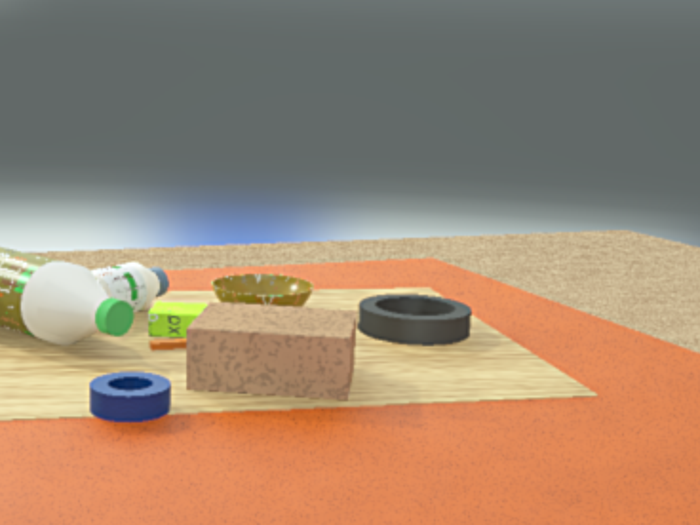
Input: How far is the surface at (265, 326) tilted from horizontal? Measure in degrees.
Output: 2°.
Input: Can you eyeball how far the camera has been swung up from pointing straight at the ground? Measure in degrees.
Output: 79°.
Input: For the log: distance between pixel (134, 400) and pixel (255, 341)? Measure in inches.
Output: 4.3 inches.
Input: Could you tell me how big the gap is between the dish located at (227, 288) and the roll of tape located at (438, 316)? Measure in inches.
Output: 2.0 inches.
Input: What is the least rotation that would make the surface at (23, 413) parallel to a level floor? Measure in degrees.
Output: 2°.
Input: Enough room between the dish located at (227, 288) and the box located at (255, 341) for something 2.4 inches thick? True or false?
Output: True.
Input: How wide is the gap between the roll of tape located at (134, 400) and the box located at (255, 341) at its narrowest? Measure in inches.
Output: 1.2 inches.
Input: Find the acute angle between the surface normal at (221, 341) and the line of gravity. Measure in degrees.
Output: 89°.
